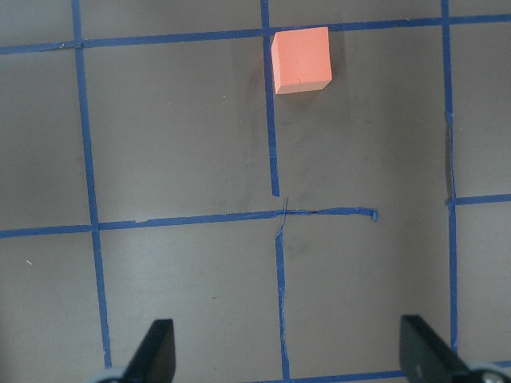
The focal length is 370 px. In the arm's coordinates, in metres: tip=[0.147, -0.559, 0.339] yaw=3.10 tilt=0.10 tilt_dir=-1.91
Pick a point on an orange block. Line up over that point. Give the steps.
Orange block: pixel (301, 61)
Going straight down, the gripper lands at: (261, 232)
Error right in the image ≈ 0.048 m
Error up in the image ≈ 0.206 m
Image right, in the arm's axes = (cos(yaw), sin(yaw)) = (cos(3.10), sin(3.10)) = (-0.999, 0.042)
Image up, in the arm's axes = (-sin(yaw), cos(yaw)) = (-0.042, -0.999)
Move = error right × image right + error up × image up = 0.048 × (-0.999, 0.042) + 0.206 × (-0.042, -0.999) = (-0.057, -0.204) m
Goal = tip + move = (0.147, -0.559) + (-0.057, -0.204) = (0.090, -0.763) m
Distance to move = √((-0.057)² + (-0.204)²) = 0.212 m
Already lined up (within 0.02 m)? 0.212 ≥ 0.02, so no
